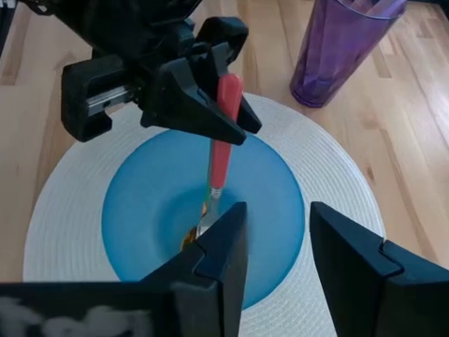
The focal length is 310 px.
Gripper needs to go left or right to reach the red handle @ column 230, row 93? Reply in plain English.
The answer is left.

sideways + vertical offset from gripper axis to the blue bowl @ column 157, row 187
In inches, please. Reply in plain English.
You'd move 4.3 inches to the left and 2.7 inches down.

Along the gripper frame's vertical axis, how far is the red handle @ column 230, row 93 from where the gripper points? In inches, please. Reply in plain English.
Around 1.1 inches up, I think.

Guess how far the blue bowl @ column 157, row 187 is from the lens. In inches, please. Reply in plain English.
11.8 inches from the camera.

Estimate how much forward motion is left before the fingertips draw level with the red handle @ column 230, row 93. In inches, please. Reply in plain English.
Approx. 5.6 inches.

